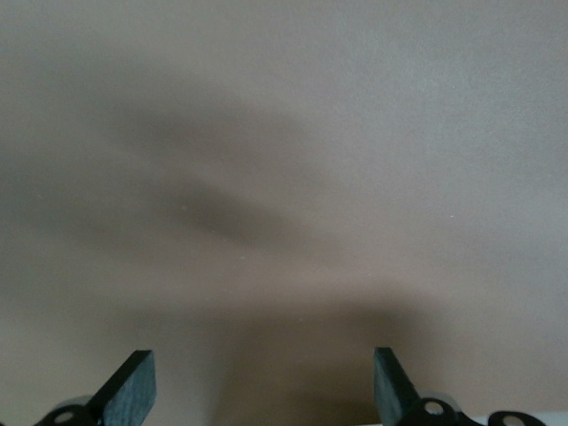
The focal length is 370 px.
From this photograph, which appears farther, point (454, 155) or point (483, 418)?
point (483, 418)

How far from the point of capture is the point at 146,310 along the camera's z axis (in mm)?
335

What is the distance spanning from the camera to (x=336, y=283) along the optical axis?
12.51 inches

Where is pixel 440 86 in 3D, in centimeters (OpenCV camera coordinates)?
(11.4, -9.2, 26.7)

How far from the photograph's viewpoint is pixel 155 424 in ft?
1.233

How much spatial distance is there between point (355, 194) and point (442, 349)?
0.170 m

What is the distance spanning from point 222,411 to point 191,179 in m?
0.236

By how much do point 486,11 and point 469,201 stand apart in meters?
0.135

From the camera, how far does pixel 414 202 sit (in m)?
0.293

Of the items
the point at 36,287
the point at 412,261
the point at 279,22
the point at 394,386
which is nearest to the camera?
the point at 394,386

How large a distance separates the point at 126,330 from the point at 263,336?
12.8 cm

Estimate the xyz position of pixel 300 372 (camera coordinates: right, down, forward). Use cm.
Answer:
(1.5, 15.1, 34.7)

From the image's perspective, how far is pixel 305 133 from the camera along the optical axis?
0.281 meters

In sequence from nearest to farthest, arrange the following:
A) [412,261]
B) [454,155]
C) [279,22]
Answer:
1. [279,22]
2. [454,155]
3. [412,261]

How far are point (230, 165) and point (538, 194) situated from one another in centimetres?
24.4

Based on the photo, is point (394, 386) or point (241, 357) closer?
point (394, 386)

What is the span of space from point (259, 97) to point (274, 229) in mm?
104

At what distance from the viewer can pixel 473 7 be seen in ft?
0.822

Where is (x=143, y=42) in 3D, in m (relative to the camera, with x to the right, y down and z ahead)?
(-0.101, -0.122, 0.267)

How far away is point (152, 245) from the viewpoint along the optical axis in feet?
1.032

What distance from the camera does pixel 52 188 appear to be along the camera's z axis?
0.303m

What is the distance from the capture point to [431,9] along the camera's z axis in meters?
0.252

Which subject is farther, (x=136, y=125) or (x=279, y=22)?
(x=136, y=125)
